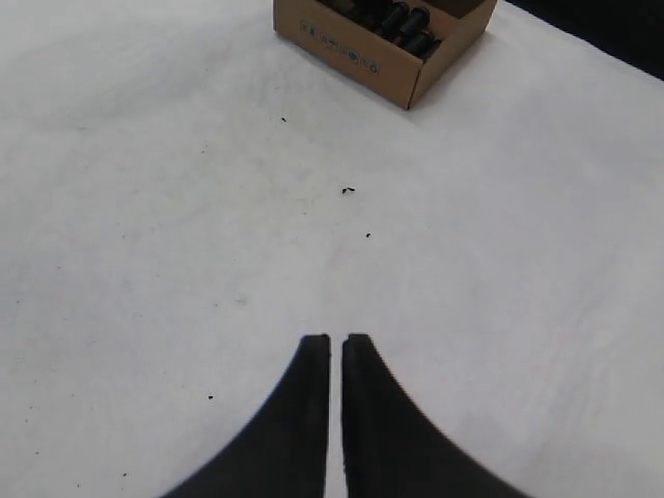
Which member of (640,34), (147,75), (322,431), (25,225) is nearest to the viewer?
(322,431)

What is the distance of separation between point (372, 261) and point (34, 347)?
0.725 ft

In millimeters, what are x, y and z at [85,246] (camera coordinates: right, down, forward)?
(-172, 13, 346)

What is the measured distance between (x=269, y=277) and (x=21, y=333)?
15.4 centimetres

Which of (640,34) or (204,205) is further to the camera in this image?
(640,34)

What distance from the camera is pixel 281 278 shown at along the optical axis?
13.71 inches

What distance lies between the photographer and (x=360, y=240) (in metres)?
0.37

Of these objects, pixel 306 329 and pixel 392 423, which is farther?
pixel 306 329

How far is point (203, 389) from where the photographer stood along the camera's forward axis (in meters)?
0.30

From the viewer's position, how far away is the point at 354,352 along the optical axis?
101 mm

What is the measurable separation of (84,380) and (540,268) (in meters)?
0.31

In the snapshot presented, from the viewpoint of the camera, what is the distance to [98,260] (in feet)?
1.12

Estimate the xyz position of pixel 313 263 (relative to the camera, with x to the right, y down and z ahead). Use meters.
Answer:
(-0.017, 0.025, 0.357)

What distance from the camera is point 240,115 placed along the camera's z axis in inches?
16.54

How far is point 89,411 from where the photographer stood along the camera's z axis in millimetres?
293

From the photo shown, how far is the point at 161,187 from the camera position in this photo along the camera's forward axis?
37.6cm

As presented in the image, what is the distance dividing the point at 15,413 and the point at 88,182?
0.532 ft

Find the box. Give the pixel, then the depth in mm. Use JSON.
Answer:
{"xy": [363, 58], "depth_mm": 431}
